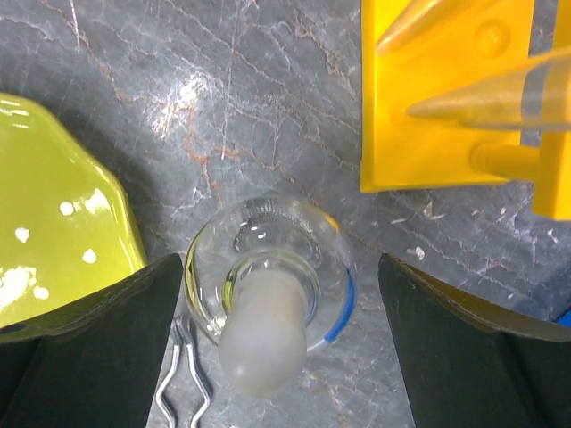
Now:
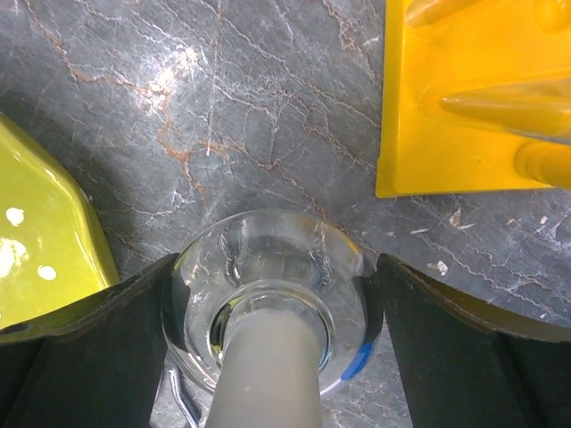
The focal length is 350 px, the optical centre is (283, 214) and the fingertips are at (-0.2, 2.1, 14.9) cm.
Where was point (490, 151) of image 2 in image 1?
[449, 151]
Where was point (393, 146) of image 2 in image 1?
[371, 148]
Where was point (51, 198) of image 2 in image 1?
[97, 192]
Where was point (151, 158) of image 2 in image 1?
[177, 161]
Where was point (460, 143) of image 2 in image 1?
[425, 145]
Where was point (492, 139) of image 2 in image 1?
[451, 141]
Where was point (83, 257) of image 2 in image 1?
[119, 243]
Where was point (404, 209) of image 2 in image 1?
[384, 202]
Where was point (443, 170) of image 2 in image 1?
[414, 168]
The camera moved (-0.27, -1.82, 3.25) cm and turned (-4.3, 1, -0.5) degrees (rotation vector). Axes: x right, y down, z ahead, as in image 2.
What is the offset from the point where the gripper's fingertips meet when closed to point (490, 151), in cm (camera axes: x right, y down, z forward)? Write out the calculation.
Same point in image 1: (449, 151)
Lens distortion: small
With the camera's turn undone = (449, 151) rotated by (4.3, -1, 0.5) degrees = (445, 126)
Disparity in x = 445 − 490 = -45 px
Pixels from centre = 445 − 283 = 162 px
Depth = (focal length × move right − pixels from centre × move ahead) ÷ disparity = (350 × (-0.27) − 162 × 3.25) ÷ (-45) = (-94.5 − 526.5) ÷ (-45) = -621 ÷ (-45) = 13.8 cm
Right of the camera = (x − centre x) × depth ÷ focal length = (490 − 283) × 13.8 ÷ 350 = 8.2 cm
Down from the camera = (y − centre y) × depth ÷ focal length = (151 − 214) × 13.8 ÷ 350 = -2.5 cm
From the fingertips = (right, down, depth) − fingertips = (8.2, -2.5, 13.8) − (-0.2, 2.1, 14.9) = (8.4, -4.6, -1.1) cm
Between the fingers? no
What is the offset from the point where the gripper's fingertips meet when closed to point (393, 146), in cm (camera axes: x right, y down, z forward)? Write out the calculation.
Same point in image 1: (371, 148)
Lens distortion: small
With the camera's turn undone = (371, 148) rotated by (4.3, -1, 0.5) degrees = (367, 121)
Disparity in x = 367 − 393 = -26 px
Pixels from centre = 367 − 283 = 84 px
Depth = (focal length × move right − pixels from centre × move ahead) ÷ disparity = (350 × (-0.27) − 84 × 3.25) ÷ (-26) = (-94.5 − 273) ÷ (-26) = -367.5 ÷ (-26) = 14.1 cm
Right of the camera = (x − centre x) × depth ÷ focal length = (393 − 283) × 14.1 ÷ 350 = 4.4 cm
Down from the camera = (y − centre y) × depth ÷ focal length = (146 − 214) × 14.1 ÷ 350 = -2.7 cm
From the fingertips = (right, down, depth) − fingertips = (4.4, -2.7, 14.1) − (-0.2, 2.1, 14.9) = (4.6, -4.8, -0.8) cm
Between the fingers? no
